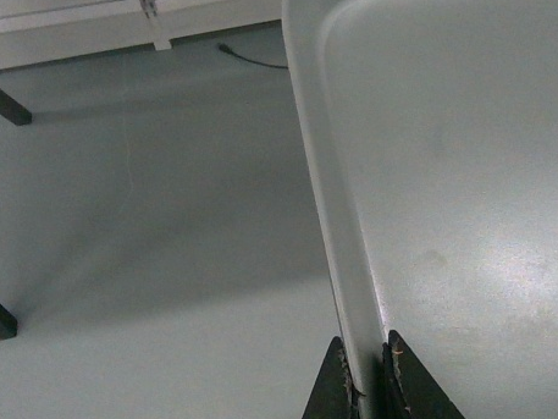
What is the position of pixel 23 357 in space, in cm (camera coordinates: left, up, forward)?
(49.7, -29.0, 98.4)

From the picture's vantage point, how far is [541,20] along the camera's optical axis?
13.6 centimetres

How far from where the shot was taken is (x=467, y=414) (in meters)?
0.09

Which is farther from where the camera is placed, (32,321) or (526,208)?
(32,321)

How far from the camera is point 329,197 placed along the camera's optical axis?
10.5 cm

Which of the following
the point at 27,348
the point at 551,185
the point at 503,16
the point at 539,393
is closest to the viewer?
the point at 539,393

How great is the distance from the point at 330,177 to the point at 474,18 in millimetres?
70

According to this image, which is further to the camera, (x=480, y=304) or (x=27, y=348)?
(x=27, y=348)

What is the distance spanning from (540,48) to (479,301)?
0.08 meters

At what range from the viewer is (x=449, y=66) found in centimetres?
13.2

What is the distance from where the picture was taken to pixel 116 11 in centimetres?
124.5

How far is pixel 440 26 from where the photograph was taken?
0.14m

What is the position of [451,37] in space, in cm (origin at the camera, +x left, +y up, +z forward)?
(-4.8, 4.8, 13.7)

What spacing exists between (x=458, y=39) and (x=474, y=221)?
0.183ft

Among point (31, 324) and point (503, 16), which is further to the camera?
point (31, 324)

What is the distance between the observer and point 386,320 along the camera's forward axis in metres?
0.10

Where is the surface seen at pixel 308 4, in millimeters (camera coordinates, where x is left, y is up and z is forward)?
(-8, 55, 136)

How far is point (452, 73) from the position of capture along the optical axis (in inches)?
5.17

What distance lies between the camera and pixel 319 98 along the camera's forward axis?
0.13 metres

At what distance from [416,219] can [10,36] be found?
139.8 centimetres

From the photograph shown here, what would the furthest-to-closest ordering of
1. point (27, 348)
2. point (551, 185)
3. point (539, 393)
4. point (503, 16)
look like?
point (27, 348) > point (503, 16) > point (551, 185) > point (539, 393)

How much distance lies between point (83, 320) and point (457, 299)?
3.355 ft

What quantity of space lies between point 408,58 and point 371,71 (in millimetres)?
11
